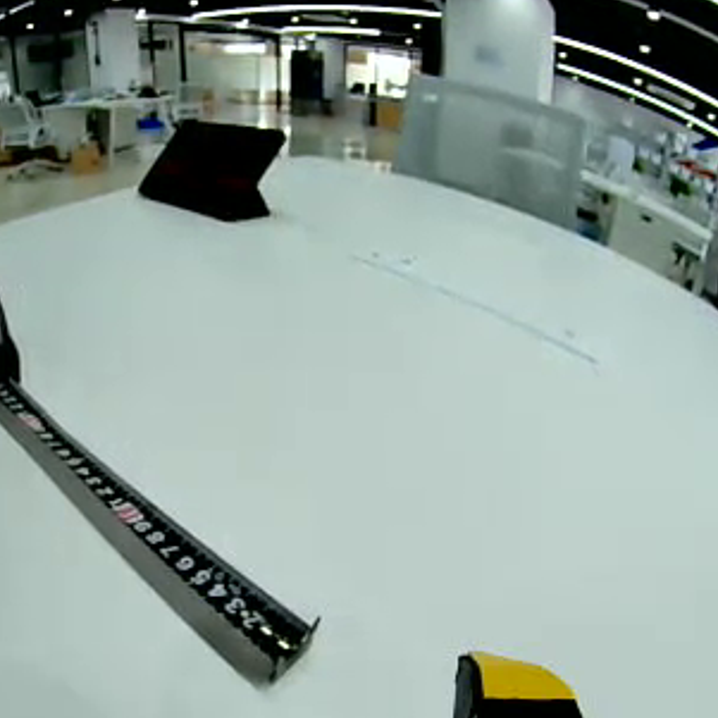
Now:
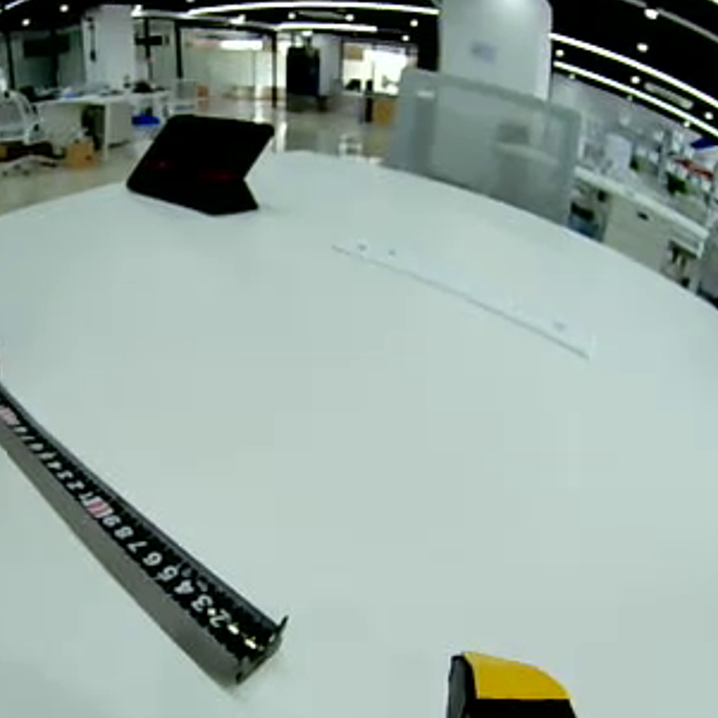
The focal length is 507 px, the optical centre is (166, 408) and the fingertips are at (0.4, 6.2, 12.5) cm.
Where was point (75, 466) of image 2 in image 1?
[103, 472]
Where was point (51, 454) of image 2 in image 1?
[78, 460]
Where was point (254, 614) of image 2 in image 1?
[286, 616]
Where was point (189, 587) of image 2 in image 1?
[222, 591]
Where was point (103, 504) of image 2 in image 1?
[133, 510]
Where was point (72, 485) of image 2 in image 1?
[101, 491]
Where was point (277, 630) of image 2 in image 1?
[309, 631]
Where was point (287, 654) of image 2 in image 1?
[317, 654]
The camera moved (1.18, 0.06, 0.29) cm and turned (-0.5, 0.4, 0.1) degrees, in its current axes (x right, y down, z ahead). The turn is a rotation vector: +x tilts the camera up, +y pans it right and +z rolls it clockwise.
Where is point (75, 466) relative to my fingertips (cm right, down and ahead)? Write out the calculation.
Same point in image 1: (103, 472)
Lens distortion: small
With the camera's turn undone = (103, 472) rotated by (0.5, -0.4, -0.1) degrees = (100, 468)
Shift in x = 100 - 75 = 25 px
Pixels from centre = 100 - 166 = -66 px
Depth = (focal length * move right - pixels from centre * move ahead) / shift = (507 * 1.18 - (-66) * 0.29) / 25 = (598.26 - (-19.14)) / 25 = 617.4 / 25 = 24.7 cm
Right of the camera = (x - centre x) * depth / focal length = (75 - 166) * 24.7 / 507 = -4.4 cm
Down from the camera = (y - centre y) * depth / focal length = (466 - 408) * 24.7 / 507 = 2.8 cm
From the fingertips = (right, down, depth) - fingertips = (-4.4, 2.8, 24.7) - (0.4, 6.2, 12.5) = (-4.8, -3.4, 12.2) cm
Is that point where the fingertips would close? no
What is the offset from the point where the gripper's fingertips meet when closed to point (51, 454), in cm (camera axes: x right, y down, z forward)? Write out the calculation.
Same point in image 1: (78, 460)
Lens distortion: small
With the camera's turn undone = (78, 460) rotated by (0.5, -0.4, -0.1) degrees = (75, 456)
Shift in x = 75 - 51 = 24 px
Pixels from centre = 75 - 166 = -91 px
Depth = (focal length * move right - pixels from centre * move ahead) / shift = (507 * 1.18 - (-91) * 0.29) / 24 = (598.26 - (-26.39)) / 24 = 624.65 / 24 = 26.0 cm
Right of the camera = (x - centre x) * depth / focal length = (51 - 166) * 26.0 / 507 = -5.9 cm
Down from the camera = (y - centre y) * depth / focal length = (454 - 408) * 26.0 / 507 = 2.4 cm
From the fingertips = (right, down, depth) - fingertips = (-5.9, 2.4, 26.0) - (0.4, 6.2, 12.5) = (-6.3, -3.8, 13.5) cm
Is that point where the fingertips would close? no
